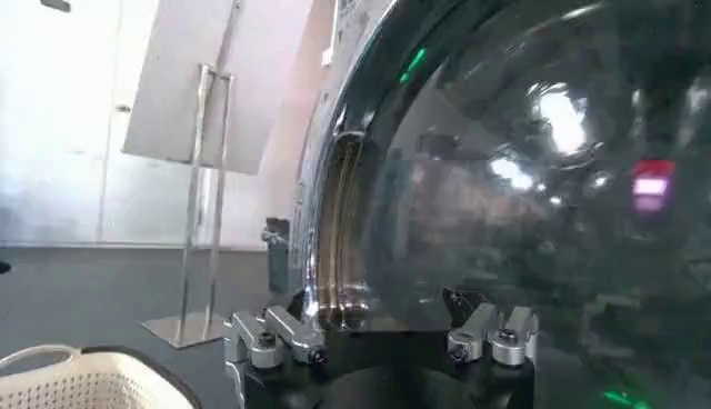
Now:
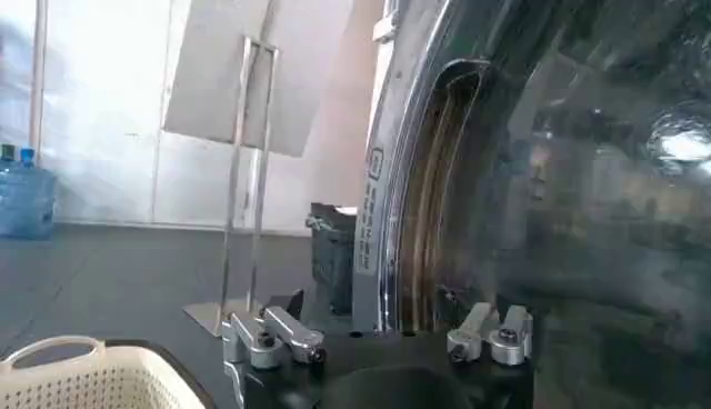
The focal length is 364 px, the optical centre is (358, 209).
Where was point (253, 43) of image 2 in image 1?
[210, 71]
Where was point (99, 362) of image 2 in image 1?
[75, 368]
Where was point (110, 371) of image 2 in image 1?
[86, 376]
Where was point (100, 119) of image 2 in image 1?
[41, 136]
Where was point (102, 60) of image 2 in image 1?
[43, 76]
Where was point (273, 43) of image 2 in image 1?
[229, 70]
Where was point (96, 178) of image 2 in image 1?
[36, 197]
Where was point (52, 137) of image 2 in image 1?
out of view
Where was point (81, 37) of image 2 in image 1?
[19, 51]
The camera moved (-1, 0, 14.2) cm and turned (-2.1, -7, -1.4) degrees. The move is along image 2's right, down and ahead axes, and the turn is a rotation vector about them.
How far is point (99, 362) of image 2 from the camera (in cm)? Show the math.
Match in image 1: (75, 368)
Lens distortion: small
With the camera's turn undone = (75, 368) rotated by (2.1, 7, 1.4) degrees = (141, 335)
Parallax in x = 141 − 99 = 42 px
Pixels from centre = 141 − 358 = -217 px
Depth = (focal length × move right − pixels from centre × move ahead) ÷ parallax = (364 × (-1) − (-217) × 14.2) ÷ 42 = (-364 − (-3081.4)) ÷ 42 = 2717.4 ÷ 42 = 64.7 cm
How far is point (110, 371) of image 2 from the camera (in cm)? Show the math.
Match in image 1: (86, 376)
Lens distortion: small
With the camera's turn undone = (86, 376) rotated by (2.1, 7, 1.4) degrees = (150, 342)
Parallax in x = 150 − 110 = 40 px
Pixels from centre = 150 − 358 = -208 px
Depth = (focal length × move right − pixels from centre × move ahead) ÷ parallax = (364 × (-1) − (-208) × 14.2) ÷ 40 = (-364 − (-2953.6)) ÷ 40 = 2589.6 ÷ 40 = 64.7 cm
